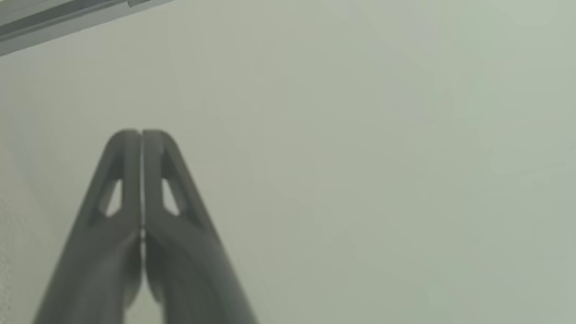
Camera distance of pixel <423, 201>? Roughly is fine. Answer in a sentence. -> The estimated depth of pixel <423, 201> from the camera is 94 centimeters.
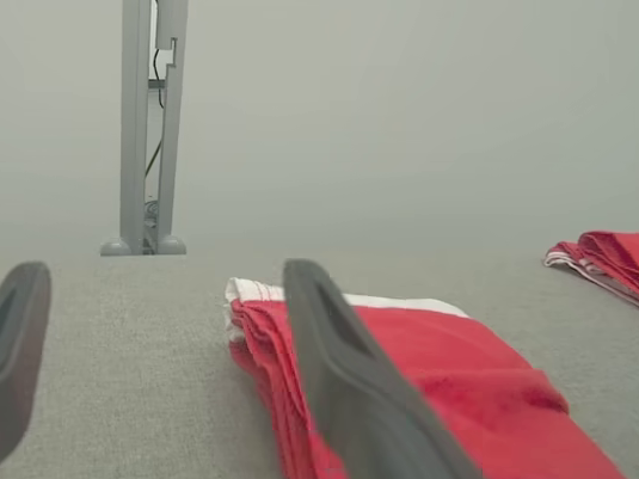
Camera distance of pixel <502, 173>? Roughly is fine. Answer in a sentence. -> The estimated depth of pixel <502, 173> from the camera is 91 centimeters.
